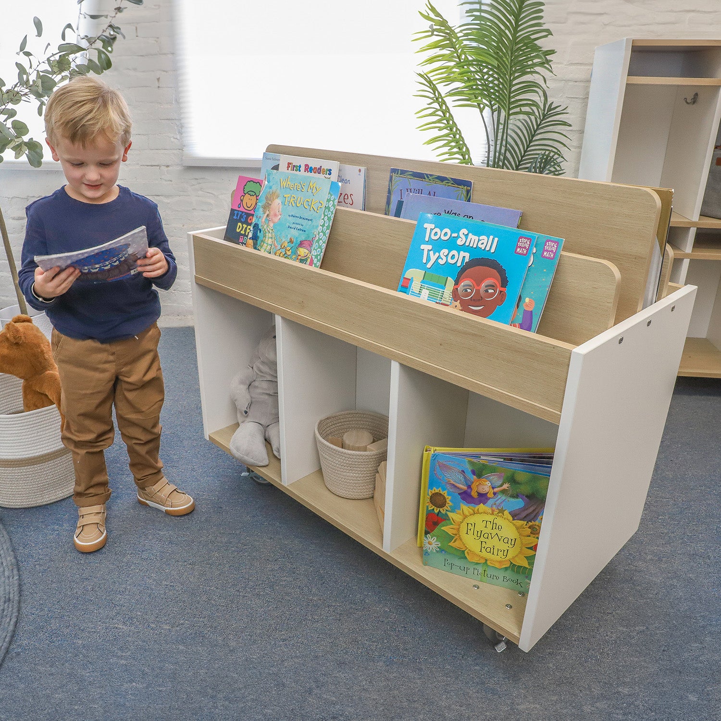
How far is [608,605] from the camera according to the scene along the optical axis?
1391 millimetres

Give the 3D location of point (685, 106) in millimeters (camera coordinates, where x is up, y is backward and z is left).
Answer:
(928, -2236, -1190)

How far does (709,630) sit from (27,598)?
151cm

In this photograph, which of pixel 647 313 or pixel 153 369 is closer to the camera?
pixel 647 313

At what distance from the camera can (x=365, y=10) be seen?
2.54 m

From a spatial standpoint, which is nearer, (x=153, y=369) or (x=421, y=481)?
(x=421, y=481)

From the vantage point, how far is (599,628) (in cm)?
133

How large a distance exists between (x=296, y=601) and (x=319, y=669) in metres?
0.19

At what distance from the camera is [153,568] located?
1.48m

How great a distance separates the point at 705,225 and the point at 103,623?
2163 mm

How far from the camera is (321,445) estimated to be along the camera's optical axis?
4.92ft

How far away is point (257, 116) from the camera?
8.90 feet

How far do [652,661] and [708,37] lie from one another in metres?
2.26

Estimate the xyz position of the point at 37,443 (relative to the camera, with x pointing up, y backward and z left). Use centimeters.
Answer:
(-22, -162, 85)

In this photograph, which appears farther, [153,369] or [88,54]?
[88,54]

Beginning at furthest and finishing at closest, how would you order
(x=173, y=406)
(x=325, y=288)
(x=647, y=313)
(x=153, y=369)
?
(x=173, y=406) → (x=153, y=369) → (x=325, y=288) → (x=647, y=313)

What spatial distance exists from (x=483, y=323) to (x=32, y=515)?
137cm

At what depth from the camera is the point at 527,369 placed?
3.12 ft

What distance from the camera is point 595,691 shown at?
118 cm

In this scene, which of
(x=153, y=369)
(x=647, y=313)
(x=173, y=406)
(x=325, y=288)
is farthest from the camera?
(x=173, y=406)

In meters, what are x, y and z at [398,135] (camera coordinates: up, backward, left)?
(0.99, -2.70, -0.17)

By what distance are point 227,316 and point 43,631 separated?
34.1 inches

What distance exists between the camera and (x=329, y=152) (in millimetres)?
1452
